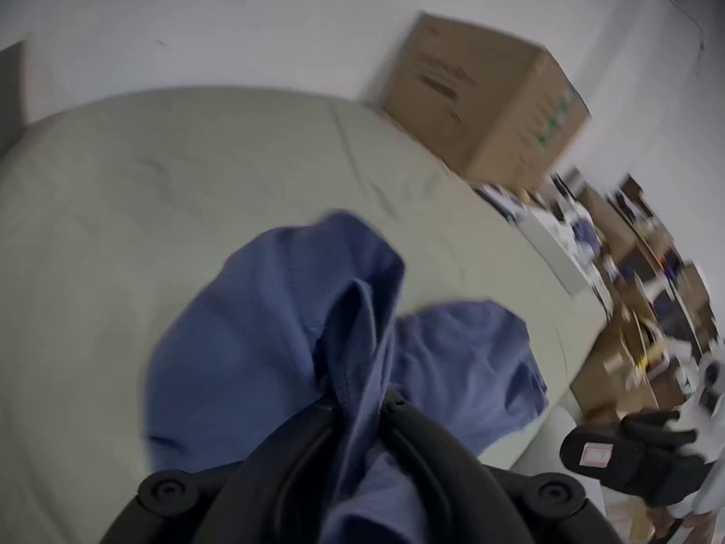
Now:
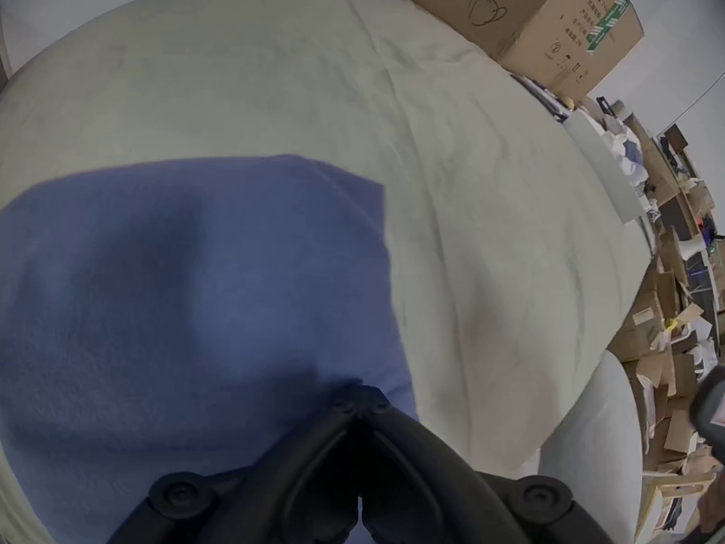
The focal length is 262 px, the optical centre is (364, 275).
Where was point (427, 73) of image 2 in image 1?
[405, 217]
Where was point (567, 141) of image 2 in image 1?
[519, 242]
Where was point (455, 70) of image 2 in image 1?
[426, 204]
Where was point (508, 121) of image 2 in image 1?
[467, 246]
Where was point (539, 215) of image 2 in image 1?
hidden
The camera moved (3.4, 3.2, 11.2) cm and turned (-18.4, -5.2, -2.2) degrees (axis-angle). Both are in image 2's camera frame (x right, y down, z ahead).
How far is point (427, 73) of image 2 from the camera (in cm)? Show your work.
Same point in image 1: (405, 217)
Lens distortion: too large to triangulate
Depth ~ 26.7 cm
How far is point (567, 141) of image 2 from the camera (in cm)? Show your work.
Same point in image 1: (519, 242)
Lens distortion: too large to triangulate
Depth ~ 38.6 cm
